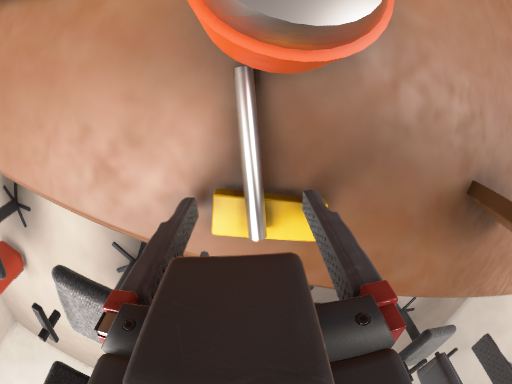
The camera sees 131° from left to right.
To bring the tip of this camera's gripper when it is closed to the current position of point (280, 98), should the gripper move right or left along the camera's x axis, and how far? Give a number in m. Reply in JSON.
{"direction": "right", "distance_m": 0.023}

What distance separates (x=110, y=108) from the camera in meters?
0.14

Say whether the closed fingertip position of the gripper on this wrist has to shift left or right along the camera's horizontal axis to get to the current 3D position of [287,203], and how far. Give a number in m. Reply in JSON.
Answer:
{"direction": "right", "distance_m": 0.029}

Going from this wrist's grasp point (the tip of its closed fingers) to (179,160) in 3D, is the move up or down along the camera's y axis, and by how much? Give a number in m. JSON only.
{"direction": "up", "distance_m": 0.033}

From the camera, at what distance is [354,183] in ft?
0.59

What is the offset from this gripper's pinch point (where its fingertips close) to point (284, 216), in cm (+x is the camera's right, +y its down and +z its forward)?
(2.7, 1.0, 0.4)

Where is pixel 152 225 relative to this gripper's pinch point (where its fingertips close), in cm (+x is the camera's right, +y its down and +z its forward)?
(-8.8, 2.1, 1.8)

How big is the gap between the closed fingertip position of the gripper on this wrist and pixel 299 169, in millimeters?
47

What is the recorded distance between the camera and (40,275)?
1217 millimetres

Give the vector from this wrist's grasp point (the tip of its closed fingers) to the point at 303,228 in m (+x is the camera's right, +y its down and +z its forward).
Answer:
(0.043, 0.021, 0.009)

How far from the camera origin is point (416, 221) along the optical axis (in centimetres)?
20.1

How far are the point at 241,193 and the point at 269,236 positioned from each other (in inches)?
1.65

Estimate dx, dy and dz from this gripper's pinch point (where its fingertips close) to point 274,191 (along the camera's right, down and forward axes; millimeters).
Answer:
(20, -9, 11)

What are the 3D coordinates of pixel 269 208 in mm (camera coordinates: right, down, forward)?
(10, 12, 169)

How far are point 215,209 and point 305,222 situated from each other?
0.07 meters

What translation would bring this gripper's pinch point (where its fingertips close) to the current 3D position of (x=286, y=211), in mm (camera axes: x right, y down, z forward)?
(28, 6, 2)

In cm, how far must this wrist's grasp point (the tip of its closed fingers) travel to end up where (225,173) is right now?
3.0

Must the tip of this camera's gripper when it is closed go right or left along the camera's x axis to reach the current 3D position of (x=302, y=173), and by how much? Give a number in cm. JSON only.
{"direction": "right", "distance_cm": 4.2}

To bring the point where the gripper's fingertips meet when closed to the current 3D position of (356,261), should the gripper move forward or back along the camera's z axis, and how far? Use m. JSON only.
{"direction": "back", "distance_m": 0.082}

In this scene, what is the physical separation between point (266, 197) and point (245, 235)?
0.117 ft
